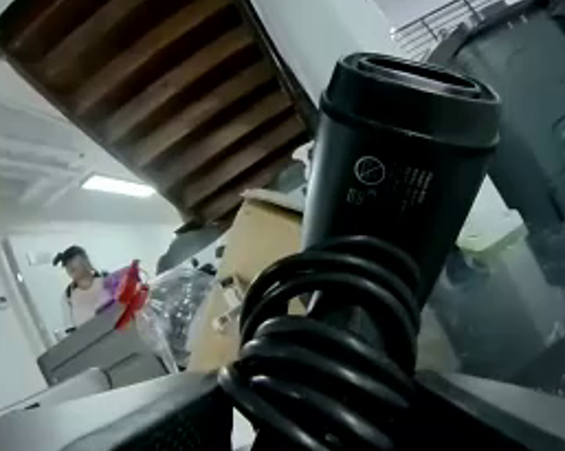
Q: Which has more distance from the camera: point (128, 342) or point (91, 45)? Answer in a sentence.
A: Of point (91, 45) and point (128, 342), the one farther from the camera is point (91, 45).
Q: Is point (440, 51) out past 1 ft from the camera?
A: yes
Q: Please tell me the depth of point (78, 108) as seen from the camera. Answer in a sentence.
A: The z-distance from the camera to point (78, 108) is 6 ft.
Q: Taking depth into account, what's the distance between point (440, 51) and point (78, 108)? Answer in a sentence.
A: The distance of point (440, 51) from point (78, 108) is about 7 ft.
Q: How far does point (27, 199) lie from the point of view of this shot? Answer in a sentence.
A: The range from the camera to point (27, 199) is 9 ft.
